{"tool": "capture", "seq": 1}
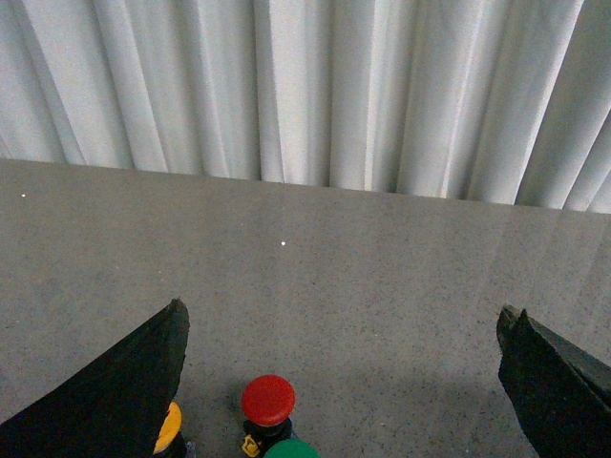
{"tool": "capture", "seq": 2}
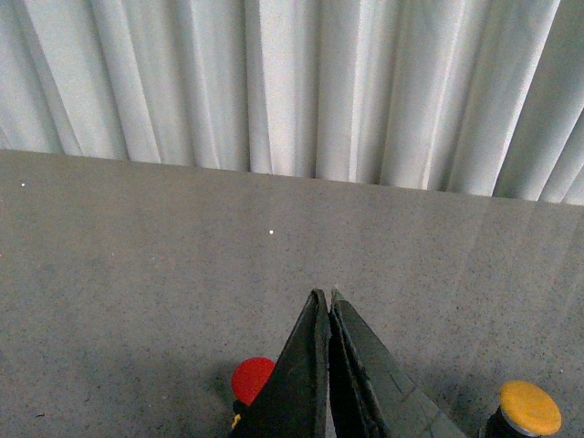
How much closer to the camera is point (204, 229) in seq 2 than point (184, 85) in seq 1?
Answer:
10.3 cm
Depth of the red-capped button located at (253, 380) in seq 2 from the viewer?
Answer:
about 26.6 cm
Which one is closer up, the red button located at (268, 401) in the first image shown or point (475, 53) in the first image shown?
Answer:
the red button located at (268, 401) in the first image shown
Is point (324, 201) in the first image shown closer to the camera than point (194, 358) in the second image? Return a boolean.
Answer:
false
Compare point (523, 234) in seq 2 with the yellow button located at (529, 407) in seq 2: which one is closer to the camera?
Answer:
the yellow button located at (529, 407) in seq 2
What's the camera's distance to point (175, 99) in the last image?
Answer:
about 70.8 cm
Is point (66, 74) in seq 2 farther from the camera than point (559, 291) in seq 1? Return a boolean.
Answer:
true
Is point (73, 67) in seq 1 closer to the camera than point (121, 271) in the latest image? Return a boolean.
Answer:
false
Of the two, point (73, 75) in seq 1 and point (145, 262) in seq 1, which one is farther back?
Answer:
point (73, 75) in seq 1
